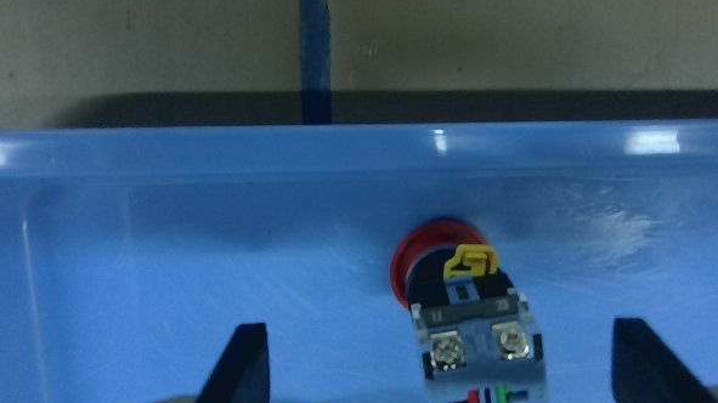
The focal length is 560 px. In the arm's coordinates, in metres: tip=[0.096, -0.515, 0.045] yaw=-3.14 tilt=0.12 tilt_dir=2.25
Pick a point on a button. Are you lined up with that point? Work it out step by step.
Button: at (436, 266)
Spot straight below the gripper: (435, 332)
Gap right in the picture ~ 0.001 m
Gap up in the picture ~ 0.016 m
Picture right, in the arm's axes = (cos(yaw), sin(yaw)) = (cos(-3.14), sin(-3.14)) = (-1.000, -0.002)
Picture up, in the arm's axes = (-sin(yaw), cos(yaw)) = (0.002, -1.000)
Move = gap right * picture right + gap up * picture up = 0.001 * (-1.000, -0.002) + 0.016 * (0.002, -1.000) = (-0.001, -0.016) m
Target = tip + move = (0.096, -0.515) + (-0.001, -0.016) = (0.095, -0.531) m
Distance to move = sqrt((-0.001)**2 + (-0.016)**2) = 0.016 m
Lined up (within 0.02 m)? 0.016 < 0.02, so yes
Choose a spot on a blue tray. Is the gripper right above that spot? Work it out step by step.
Blue tray: at (109, 239)
Spot straight below the gripper: (435, 332)
Gap right in the picture ~ -0.108 m
Gap up in the picture ~ 0.013 m
Picture right, in the arm's axes = (cos(yaw), sin(yaw)) = (cos(-3.14), sin(-3.14)) = (-1.000, -0.002)
Picture up, in the arm's axes = (-sin(yaw), cos(yaw)) = (0.002, -1.000)
Move = gap right * picture right + gap up * picture up = -0.108 * (-1.000, -0.002) + 0.013 * (0.002, -1.000) = (0.108, -0.013) m
Target = tip + move = (0.096, -0.515) + (0.108, -0.013) = (0.204, -0.528) m
Distance to move = sqrt(0.108**2 + (-0.013)**2) = 0.109 m
Lined up (within 0.02 m)? 0.109 >= 0.02, so no
